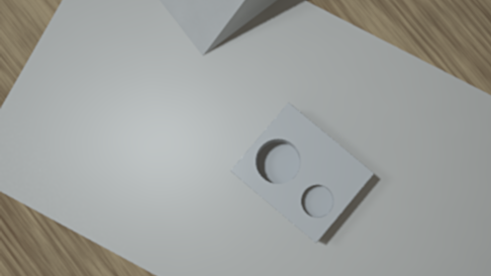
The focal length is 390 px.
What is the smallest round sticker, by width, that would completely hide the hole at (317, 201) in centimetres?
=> approx. 2 cm
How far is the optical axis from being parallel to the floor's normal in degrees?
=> approx. 9 deg
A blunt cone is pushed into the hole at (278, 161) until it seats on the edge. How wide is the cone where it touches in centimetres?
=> approx. 3 cm
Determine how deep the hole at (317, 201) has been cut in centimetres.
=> approx. 1 cm
